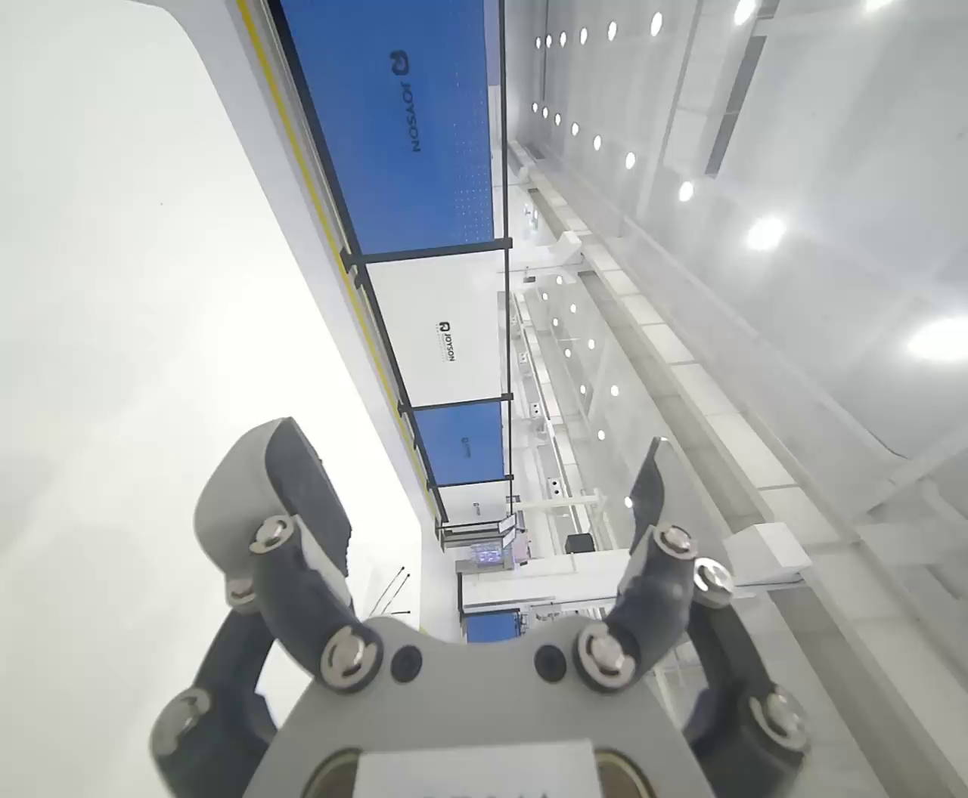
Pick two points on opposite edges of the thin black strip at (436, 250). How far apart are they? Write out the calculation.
Actual size ≈ 102.3 cm
Endpoints: (350, 261), (512, 242)
Size in pixels = √((512 − 350)² + (261 − 242)²) = 163 px
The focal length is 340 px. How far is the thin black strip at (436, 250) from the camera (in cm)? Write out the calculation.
Depth = focal length × actual size / size in pixels = 340 × 102.3 / 163 = 213.4 cm
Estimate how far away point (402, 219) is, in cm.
201.4
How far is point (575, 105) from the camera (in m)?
6.561
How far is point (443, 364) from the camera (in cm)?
258.8
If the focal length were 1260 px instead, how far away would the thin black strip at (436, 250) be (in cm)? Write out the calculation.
Depth = focal length × actual size / size in pixels = 1260 × 102.3 / 163 = 790.8 cm
